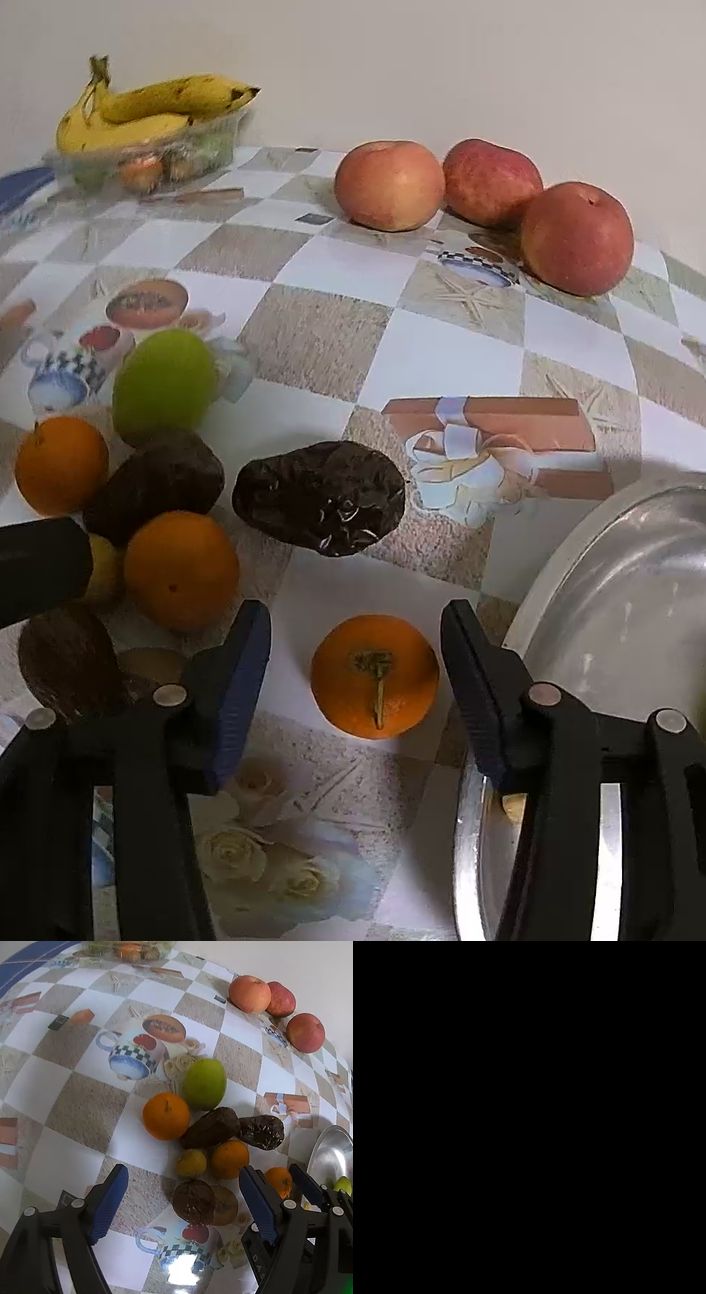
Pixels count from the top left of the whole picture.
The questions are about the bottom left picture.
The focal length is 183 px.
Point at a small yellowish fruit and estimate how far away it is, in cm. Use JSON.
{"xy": [191, 1163], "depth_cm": 14.1}
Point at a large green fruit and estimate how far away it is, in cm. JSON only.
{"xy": [204, 1084], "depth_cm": 15.4}
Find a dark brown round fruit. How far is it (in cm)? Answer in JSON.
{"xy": [194, 1201], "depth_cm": 12.5}
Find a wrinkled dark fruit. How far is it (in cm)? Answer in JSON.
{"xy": [262, 1135], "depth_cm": 16.8}
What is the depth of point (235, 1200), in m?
0.164
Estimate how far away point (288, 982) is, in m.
0.280
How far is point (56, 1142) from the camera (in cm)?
13.2
